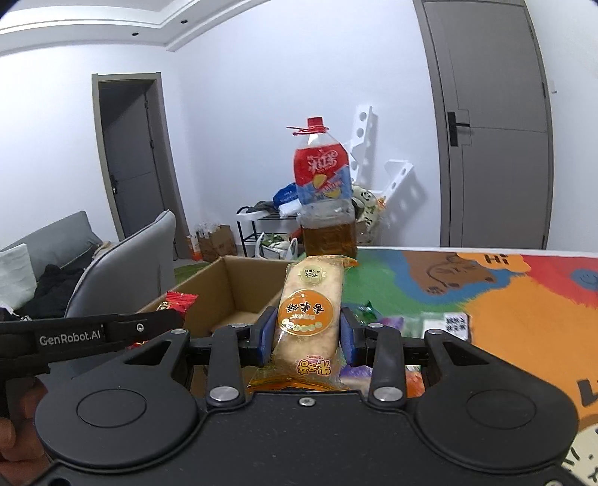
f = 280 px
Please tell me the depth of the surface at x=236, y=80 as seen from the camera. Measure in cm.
202 cm
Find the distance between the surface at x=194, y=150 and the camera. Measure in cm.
248 cm
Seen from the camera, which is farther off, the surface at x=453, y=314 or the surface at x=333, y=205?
the surface at x=333, y=205
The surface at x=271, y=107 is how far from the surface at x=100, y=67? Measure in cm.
165 cm
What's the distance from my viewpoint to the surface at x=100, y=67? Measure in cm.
152 cm
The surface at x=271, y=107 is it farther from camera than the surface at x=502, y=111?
yes
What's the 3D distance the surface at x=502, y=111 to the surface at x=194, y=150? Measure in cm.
266 cm
